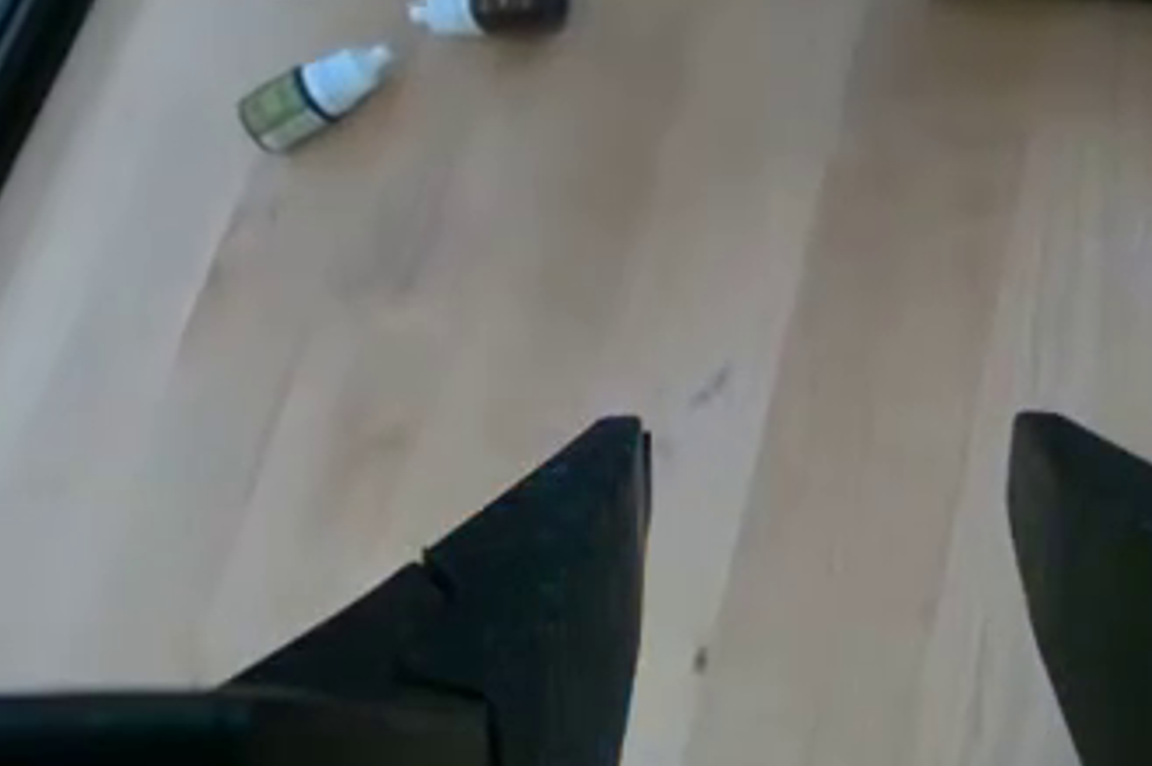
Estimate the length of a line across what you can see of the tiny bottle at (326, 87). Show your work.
Actual size ≈ 4.8 cm
Edge pixels: (251, 131), (391, 51)
Size in the image = √((391 - 251)² + (131 - 51)²) = 161 px
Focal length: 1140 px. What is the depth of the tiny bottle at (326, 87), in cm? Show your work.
Distance = focal length · actual size / size in the image = 1140 · 4.8 / 161 = 34.0 cm
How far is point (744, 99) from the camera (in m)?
0.30
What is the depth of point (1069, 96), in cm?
26.6
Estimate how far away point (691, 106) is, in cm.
30.4
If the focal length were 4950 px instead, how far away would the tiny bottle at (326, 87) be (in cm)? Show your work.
Distance = focal length · actual size / size in the image = 4950 · 4.8 / 161 = 147.6 cm
